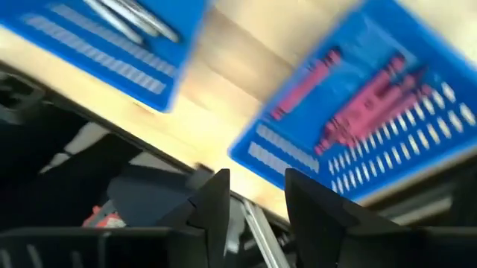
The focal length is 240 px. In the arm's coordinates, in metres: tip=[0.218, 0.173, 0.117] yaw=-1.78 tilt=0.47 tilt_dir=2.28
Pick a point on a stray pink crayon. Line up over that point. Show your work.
Stray pink crayon: pixel (332, 59)
Spot straight below the gripper: (294, 61)
Offset right in the image ≈ 0.029 m
Offset up in the image ≈ 0.005 m
Image right, in the arm's axes = (cos(yaw), sin(yaw)) = (cos(-1.78), sin(-1.78)) = (-0.208, -0.978)
Image up, in the arm's axes = (-sin(yaw), cos(yaw)) = (0.978, -0.208)
Move = offset right × image right + offset up × image up = 0.029 × (-0.208, -0.978) + 0.005 × (0.978, -0.208) = (-0.001, -0.029) m
Target = tip + move = (0.218, 0.173) + (-0.001, -0.029) = (0.217, 0.144) m
Length of the move = √((-0.001)² + (-0.029)²) = 0.029 m
Lined up before moving (within 0.02 m)? 0.029 ≥ 0.02, so no
